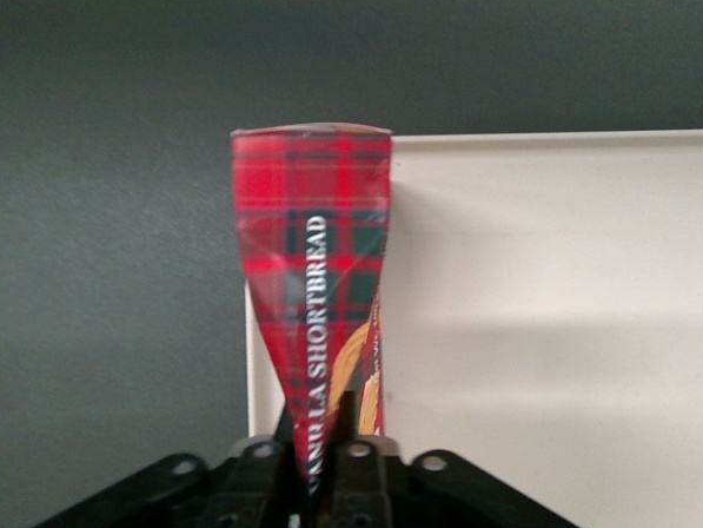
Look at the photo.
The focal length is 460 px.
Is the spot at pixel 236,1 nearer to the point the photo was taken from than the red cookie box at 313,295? No.
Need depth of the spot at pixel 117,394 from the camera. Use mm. Approx. 226 mm.
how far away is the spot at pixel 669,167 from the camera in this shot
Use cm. Approx. 23.1 cm.
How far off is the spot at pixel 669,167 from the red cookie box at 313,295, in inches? Approx. 8.4 in.
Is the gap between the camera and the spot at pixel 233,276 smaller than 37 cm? Yes.
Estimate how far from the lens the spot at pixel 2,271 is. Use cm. Approx. 22.7 cm.
